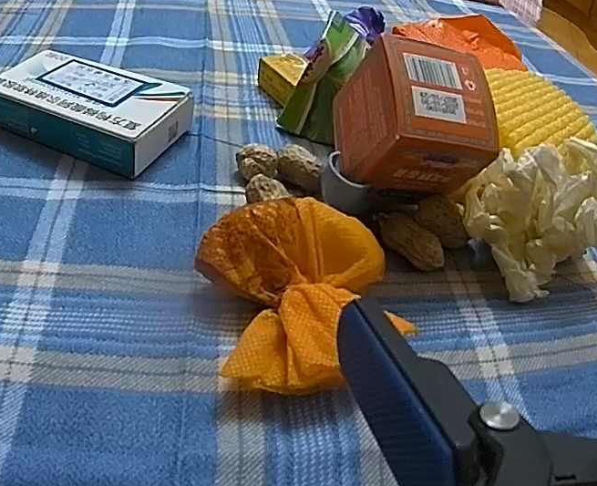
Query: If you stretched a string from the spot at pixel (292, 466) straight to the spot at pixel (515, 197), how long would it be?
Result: 12.0cm
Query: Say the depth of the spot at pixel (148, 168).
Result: 22.5cm
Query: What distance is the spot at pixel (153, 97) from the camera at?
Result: 23.0cm
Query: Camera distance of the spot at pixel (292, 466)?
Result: 14.1cm
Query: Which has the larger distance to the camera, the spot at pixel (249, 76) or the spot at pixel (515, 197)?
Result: The spot at pixel (249, 76)
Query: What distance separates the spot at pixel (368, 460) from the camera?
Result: 14.7cm
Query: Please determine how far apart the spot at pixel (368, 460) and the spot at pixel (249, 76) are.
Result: 22.4cm
